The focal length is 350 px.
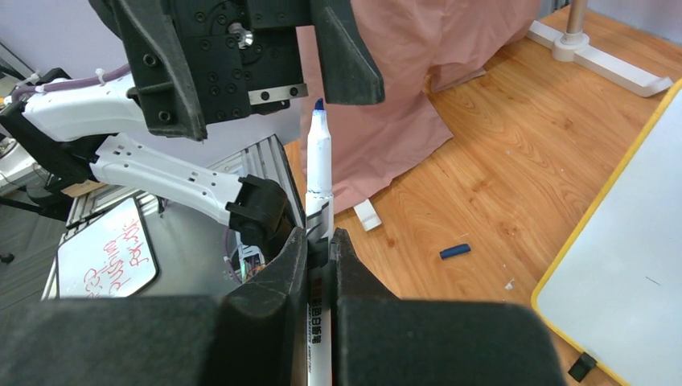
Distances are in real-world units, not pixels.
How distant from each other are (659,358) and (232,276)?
550mm

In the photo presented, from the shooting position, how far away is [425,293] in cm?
47.1

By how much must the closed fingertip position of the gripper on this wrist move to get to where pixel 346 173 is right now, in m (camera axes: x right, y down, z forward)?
(0.021, -0.050, 0.457)

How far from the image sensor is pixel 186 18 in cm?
19.4

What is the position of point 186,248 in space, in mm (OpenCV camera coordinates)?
(-297, 113, 673)

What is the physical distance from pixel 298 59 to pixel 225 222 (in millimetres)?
324

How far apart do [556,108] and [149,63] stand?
630 millimetres

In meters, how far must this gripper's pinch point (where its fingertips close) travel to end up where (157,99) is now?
0.12

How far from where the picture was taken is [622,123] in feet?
1.74

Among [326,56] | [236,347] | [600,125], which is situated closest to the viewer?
[236,347]

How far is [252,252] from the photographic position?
2.007ft

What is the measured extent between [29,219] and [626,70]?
11.147 feet

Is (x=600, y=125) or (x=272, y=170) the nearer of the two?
(x=600, y=125)

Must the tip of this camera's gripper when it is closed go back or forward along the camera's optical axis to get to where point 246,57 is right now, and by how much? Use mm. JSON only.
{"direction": "forward", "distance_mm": 63}

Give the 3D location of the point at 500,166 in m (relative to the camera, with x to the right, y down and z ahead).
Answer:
(0.263, -0.039, 0.554)

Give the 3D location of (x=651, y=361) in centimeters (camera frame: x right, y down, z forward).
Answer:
(28.1, 15.3, 30.7)

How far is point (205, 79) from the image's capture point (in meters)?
0.20

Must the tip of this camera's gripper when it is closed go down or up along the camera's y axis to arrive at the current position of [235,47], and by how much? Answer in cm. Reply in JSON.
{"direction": "up", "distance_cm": 10.4}

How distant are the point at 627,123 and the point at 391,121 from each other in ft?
1.22

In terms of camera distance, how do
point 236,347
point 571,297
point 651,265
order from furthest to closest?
point 571,297
point 651,265
point 236,347

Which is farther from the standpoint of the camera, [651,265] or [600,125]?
[600,125]

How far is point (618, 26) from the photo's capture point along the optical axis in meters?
0.66

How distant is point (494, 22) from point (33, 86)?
2.268 ft

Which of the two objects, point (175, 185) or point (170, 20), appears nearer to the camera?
point (170, 20)

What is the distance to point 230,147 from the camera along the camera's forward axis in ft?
2.63

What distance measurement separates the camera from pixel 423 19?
1.594ft

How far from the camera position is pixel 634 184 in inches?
11.81
